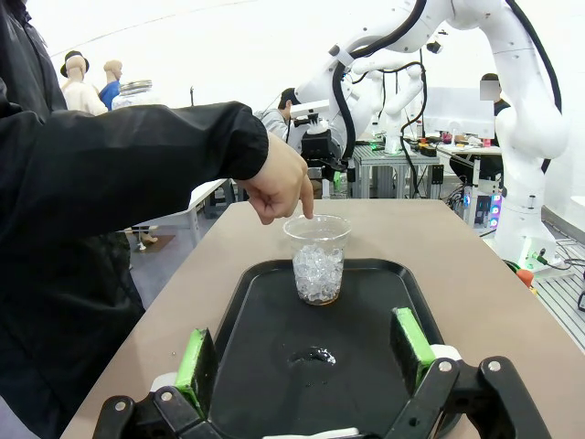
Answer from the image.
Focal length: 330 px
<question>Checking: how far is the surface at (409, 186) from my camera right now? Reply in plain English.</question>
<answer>The distance from the camera to the surface at (409, 186) is 2.413 m.</answer>
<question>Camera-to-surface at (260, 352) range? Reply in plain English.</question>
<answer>Looking through the camera, the surface at (260, 352) is about 0.365 m away.</answer>
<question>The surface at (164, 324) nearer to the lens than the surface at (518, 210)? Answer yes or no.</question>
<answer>yes</answer>
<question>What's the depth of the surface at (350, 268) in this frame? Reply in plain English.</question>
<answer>From the viewpoint of this photo, the surface at (350, 268) is 0.538 m away.</answer>
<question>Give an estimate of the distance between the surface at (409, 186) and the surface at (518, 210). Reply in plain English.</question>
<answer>The 3D distance between the surface at (409, 186) and the surface at (518, 210) comes to 1.813 m.</answer>
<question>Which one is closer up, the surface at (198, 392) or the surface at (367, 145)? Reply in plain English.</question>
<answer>The surface at (198, 392) and the surface at (367, 145) differ in depth, and the closer of them is the surface at (198, 392).</answer>
